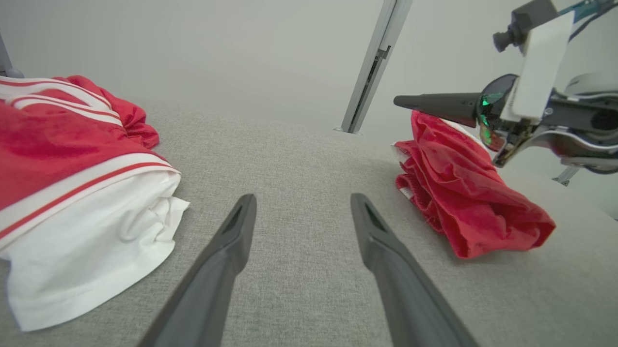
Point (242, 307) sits 15.2 cm from the camera.
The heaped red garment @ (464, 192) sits 21.5 cm from the camera.
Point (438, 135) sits 27.5 cm from the camera.
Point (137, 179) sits 17.2 cm from the camera.
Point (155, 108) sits 34.6 cm from the camera.
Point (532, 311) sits 20.1 cm from the camera.
